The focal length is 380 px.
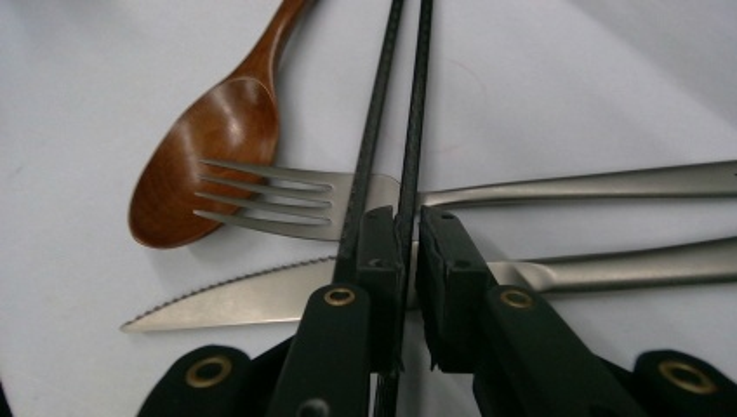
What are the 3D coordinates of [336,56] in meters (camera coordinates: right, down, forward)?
(-0.012, -0.059, 0.147)

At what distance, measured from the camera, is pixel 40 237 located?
0.139 metres

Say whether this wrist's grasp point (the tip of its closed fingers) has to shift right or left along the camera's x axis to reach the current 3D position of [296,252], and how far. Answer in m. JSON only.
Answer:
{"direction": "left", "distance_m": 0.032}

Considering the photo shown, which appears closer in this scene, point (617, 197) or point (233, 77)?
point (617, 197)

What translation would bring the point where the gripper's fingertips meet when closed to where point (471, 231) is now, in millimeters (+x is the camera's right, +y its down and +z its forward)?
(23, 1, 4)

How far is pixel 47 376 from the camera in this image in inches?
4.74

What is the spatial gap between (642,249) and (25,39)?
0.263 m

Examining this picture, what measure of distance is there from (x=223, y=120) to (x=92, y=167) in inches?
2.42

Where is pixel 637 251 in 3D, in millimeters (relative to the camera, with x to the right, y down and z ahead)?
(76, 12, 106)

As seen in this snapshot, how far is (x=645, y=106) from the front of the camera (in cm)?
12.3

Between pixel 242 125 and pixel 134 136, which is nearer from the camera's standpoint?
pixel 242 125

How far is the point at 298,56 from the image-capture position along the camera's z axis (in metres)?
0.149

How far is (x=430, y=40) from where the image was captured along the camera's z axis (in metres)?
0.143

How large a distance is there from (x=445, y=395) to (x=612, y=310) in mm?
52

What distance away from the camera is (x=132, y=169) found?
143 mm

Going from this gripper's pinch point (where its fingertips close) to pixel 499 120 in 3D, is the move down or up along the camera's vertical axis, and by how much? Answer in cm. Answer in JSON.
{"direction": "up", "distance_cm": 3.6}

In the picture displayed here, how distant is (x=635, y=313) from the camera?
0.339 feet

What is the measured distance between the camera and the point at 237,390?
0.167 feet

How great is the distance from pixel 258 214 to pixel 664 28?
15.4 centimetres

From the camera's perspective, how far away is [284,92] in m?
0.145

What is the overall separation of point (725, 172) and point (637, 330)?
55 mm

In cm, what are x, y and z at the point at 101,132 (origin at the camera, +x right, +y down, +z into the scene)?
(-10.7, -3.0, 15.1)

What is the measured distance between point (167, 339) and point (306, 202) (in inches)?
2.43

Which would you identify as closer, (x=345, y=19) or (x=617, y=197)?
(x=617, y=197)

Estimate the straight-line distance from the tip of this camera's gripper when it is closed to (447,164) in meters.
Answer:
0.031
